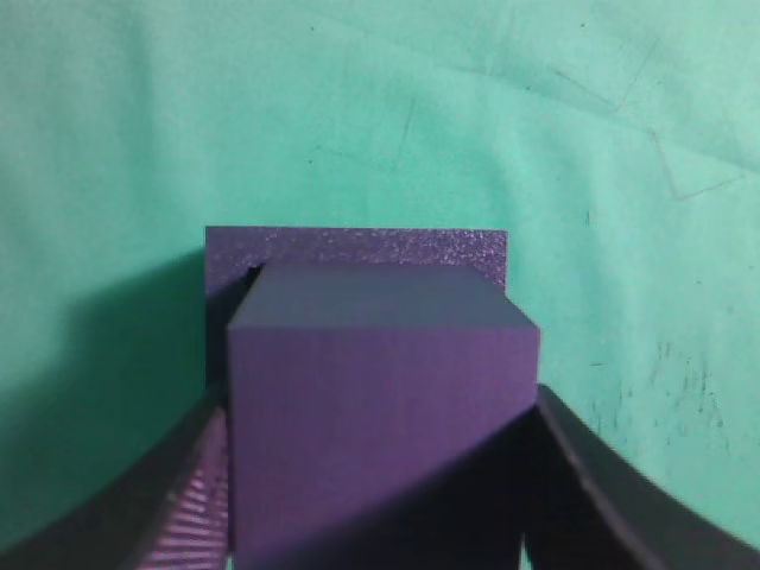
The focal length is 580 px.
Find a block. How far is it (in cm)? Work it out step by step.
Pixel: (375, 371)
Endpoints: (232, 415), (531, 406)
Span in pixels = √((531 − 232)² + (415 − 406)²) = 299 px
Real span ≈ 4.9 cm
Distance from the camera = focal length × real span ÷ span in pixels = 580 × 4.9 ÷ 299 = 9.5 cm
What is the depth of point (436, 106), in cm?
23.4
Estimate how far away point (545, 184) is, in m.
0.236
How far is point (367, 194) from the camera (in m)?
0.235
